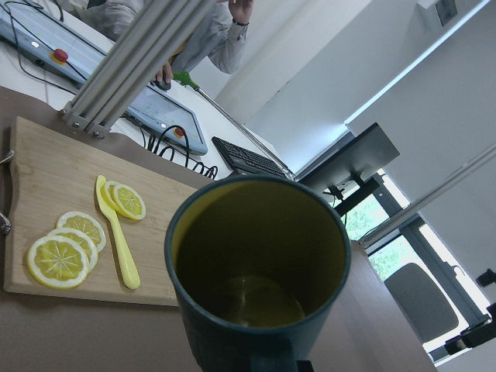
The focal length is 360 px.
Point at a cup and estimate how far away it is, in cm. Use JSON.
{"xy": [259, 263], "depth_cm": 21.8}
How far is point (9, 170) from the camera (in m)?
0.410
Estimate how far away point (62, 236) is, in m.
0.373
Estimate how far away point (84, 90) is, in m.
0.525
